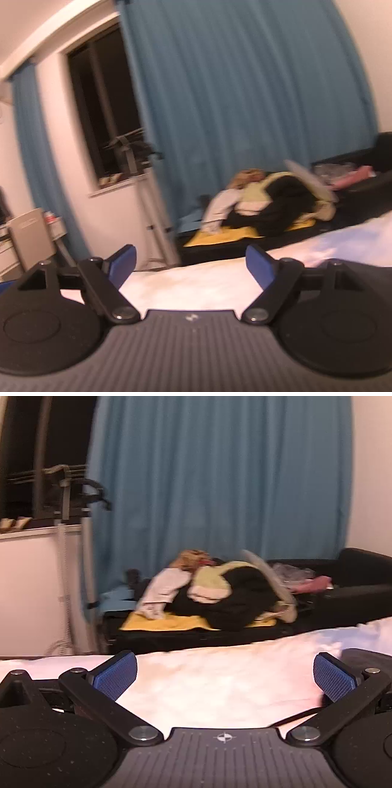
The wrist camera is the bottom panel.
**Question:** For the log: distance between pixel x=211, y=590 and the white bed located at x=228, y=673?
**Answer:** 0.65 metres.

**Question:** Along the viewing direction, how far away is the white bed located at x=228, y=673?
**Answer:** 0.52 metres.

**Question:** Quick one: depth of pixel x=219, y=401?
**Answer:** 1.31 metres.

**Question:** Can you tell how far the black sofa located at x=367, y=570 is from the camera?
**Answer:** 1.44 metres.

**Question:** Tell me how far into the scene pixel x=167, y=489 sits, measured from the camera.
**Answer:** 1.43 metres.

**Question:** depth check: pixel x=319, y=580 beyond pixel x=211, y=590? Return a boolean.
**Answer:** True

